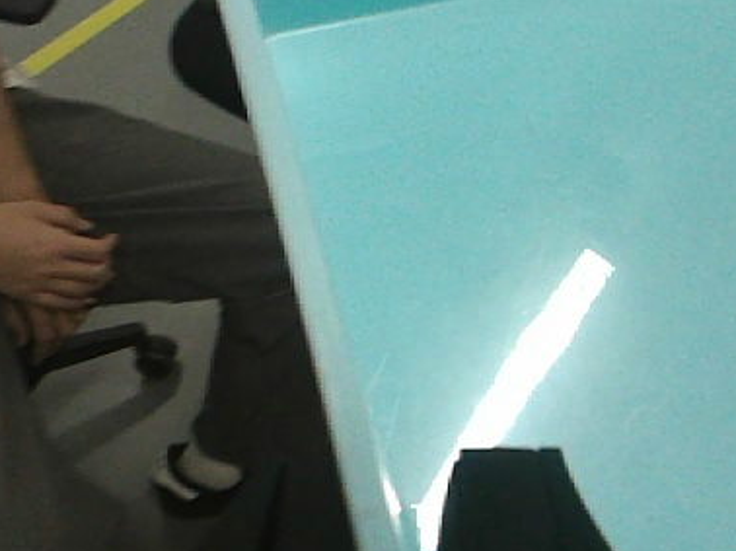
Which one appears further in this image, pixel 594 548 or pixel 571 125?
pixel 571 125

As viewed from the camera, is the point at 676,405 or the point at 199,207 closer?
the point at 676,405

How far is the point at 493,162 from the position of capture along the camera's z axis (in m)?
0.224

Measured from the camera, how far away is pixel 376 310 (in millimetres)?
217

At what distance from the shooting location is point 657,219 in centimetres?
21.9

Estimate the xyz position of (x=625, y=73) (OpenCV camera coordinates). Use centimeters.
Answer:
(6.2, -4.9, 22.9)

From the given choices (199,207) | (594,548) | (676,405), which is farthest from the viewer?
(199,207)

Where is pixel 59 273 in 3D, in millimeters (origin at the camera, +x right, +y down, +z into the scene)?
(-282, -2, 893)

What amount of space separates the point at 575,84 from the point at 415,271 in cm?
6.0

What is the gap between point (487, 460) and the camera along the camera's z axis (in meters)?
0.109

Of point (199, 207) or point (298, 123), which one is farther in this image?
point (199, 207)

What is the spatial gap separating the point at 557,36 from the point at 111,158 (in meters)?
0.838

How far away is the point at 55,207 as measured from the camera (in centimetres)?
93.7

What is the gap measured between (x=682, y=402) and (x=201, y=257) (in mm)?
814

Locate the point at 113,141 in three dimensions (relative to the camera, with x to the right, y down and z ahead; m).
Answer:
(-0.268, -0.142, 1.022)

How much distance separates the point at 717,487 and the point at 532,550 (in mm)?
121

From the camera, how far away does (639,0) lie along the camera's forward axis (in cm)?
23.6

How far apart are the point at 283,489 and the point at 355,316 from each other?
11.0 centimetres

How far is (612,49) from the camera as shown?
0.758 feet

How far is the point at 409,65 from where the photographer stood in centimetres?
23.4

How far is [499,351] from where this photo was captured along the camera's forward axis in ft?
0.698

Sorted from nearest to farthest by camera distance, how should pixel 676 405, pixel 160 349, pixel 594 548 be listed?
pixel 594 548 → pixel 676 405 → pixel 160 349
